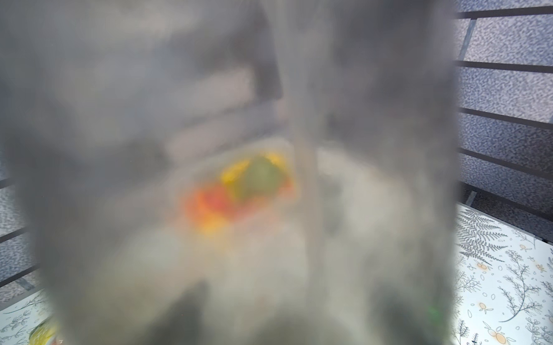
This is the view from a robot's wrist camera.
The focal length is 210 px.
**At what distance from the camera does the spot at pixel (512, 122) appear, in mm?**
Its depth is about 410mm.

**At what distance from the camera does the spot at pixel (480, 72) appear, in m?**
0.421m or so.

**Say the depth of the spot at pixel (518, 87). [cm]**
Roughly 38.5cm.

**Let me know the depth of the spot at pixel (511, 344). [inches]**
Its depth is about 10.9in.

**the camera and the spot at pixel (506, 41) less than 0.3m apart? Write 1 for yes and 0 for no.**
0

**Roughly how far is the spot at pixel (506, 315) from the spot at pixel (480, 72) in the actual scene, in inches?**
Estimated: 17.0in.

